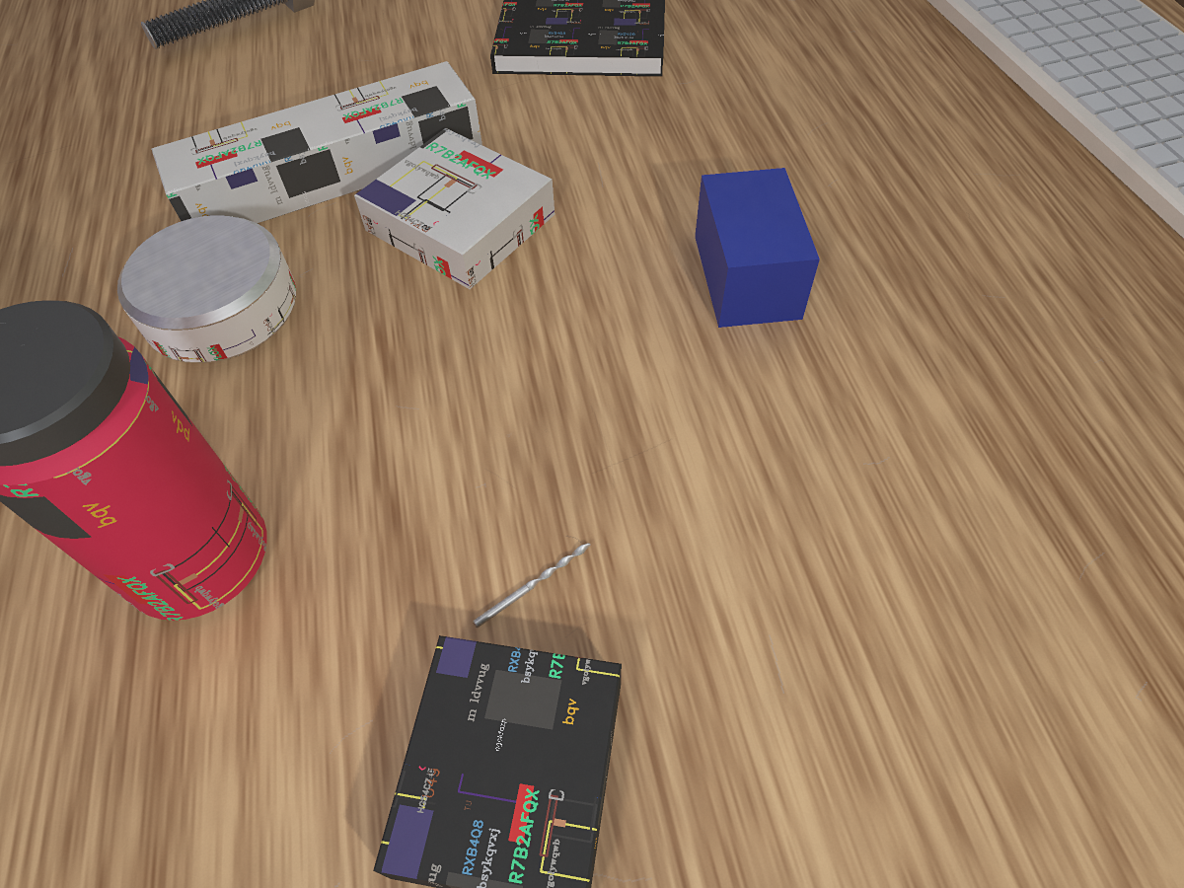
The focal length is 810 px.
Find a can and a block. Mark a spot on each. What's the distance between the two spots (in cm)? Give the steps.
Can: pixel (207, 288), depth ~ 41.8 cm
Block: pixel (754, 248), depth ~ 41.2 cm
Difference in the image plane ~ 28.3 cm
Depth difference = 41.8 - 41.2 = 0.6 cm
Straight-line distance = sqrt(difference in the image plane**2 + depth difference**2) = sqrt(28.3**2 + 0.6**2) = 28.3 cm
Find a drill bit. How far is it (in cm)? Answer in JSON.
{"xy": [527, 587], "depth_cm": 35.4}
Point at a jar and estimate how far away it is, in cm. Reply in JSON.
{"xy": [117, 466], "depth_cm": 26.7}
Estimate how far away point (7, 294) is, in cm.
46.8
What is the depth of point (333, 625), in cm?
35.1
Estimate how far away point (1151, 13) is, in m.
0.57
